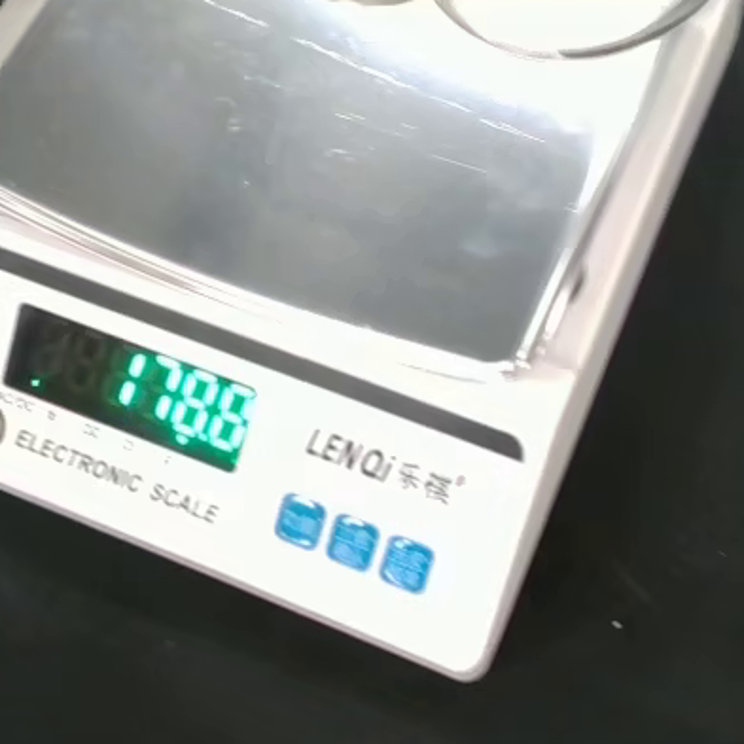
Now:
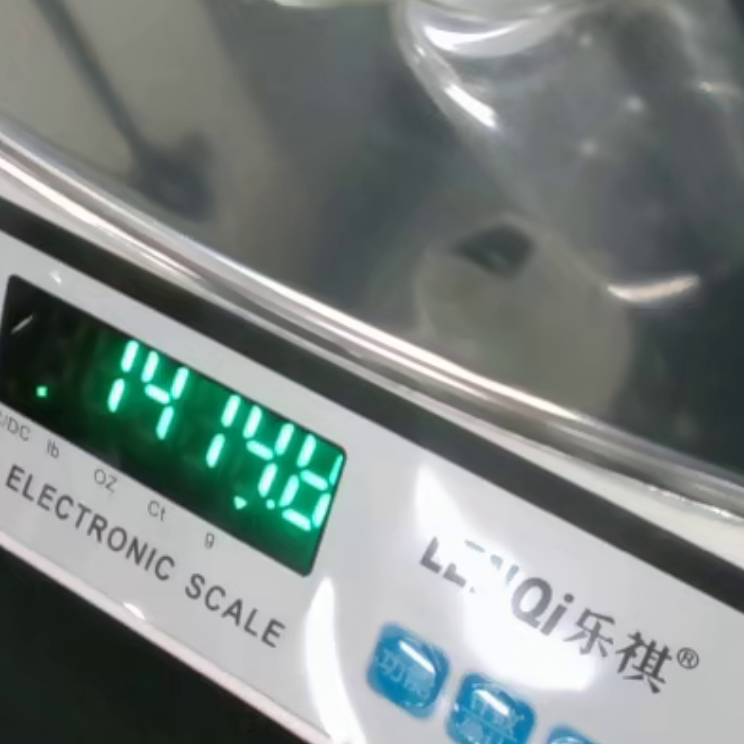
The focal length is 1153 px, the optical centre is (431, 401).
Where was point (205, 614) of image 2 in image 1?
[163, 509]
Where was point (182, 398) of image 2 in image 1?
[140, 375]
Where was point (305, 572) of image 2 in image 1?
[232, 470]
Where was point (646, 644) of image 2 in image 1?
[438, 477]
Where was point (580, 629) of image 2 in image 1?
[401, 475]
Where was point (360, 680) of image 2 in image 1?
[272, 533]
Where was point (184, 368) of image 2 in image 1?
[145, 351]
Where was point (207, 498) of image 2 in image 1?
[162, 433]
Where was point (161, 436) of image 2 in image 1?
[125, 401]
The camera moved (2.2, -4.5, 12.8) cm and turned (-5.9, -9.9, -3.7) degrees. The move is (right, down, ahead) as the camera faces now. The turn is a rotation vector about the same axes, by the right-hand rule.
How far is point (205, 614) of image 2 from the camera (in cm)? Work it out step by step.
Same point in image 1: (163, 509)
Lens distortion: small
With the camera's turn undone = (163, 509) rotated by (5.9, 9.9, 3.7) degrees = (365, 378)
Parallax in y = 378 - 614 = -236 px
Pixels from centre = 378 - 401 = -23 px
Depth = (focal length · move down - pixels from centre · move ahead) / parallax = (1153 · (-4.5) - (-23) · 12.8) / (-236) = (-5188.5 - (-294.4)) / (-236) = -4894.1 / (-236) = 20.7 cm
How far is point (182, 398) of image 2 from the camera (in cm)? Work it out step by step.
Same point in image 1: (140, 375)
Lens distortion: small
With the camera's turn undone = (140, 375) rotated by (5.9, 9.9, 3.7) degrees = (350, 246)
Parallax in x = 350 - 182 = 168 px
Pixels from centre = 350 - 431 = -81 px
Depth = (focal length · move right - pixels from centre · move ahead) / parallax = (1153 · 2.2 - (-81) · 12.8) / 168 = (2536.6 - (-1036.8)) / 168 = 3573.4 / 168 = 21.3 cm
